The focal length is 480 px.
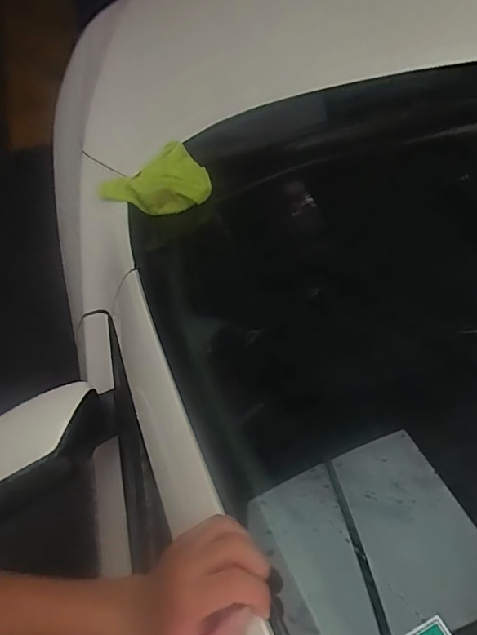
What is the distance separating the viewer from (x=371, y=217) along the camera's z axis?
4.555 feet

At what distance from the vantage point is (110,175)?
3.146 ft

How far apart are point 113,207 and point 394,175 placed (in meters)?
0.80

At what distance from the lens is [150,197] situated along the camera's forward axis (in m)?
0.90

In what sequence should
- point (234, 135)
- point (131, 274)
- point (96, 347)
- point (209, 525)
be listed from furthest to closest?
point (234, 135) → point (96, 347) → point (131, 274) → point (209, 525)

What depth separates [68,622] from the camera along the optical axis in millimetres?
385

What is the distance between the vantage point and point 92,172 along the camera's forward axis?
3.277ft

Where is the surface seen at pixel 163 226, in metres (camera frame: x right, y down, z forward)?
(-0.147, -0.179, 0.946)

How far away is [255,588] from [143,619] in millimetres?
97

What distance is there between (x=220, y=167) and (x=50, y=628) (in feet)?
2.78

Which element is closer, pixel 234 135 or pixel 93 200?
pixel 93 200

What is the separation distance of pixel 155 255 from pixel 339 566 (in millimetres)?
732

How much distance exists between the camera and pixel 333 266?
152.2 cm

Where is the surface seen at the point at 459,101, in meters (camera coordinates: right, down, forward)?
(0.523, -0.511, 1.141)

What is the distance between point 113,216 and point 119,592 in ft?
2.23

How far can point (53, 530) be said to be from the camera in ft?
2.49

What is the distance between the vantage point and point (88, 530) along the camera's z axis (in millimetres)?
771

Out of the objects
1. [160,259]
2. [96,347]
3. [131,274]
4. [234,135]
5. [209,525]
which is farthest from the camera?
[234,135]

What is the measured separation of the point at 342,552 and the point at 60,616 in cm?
23.3

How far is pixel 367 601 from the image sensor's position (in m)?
0.38

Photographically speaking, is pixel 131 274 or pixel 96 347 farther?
pixel 96 347

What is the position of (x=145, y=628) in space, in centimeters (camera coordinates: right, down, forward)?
(-7.3, 24.6, 38.1)
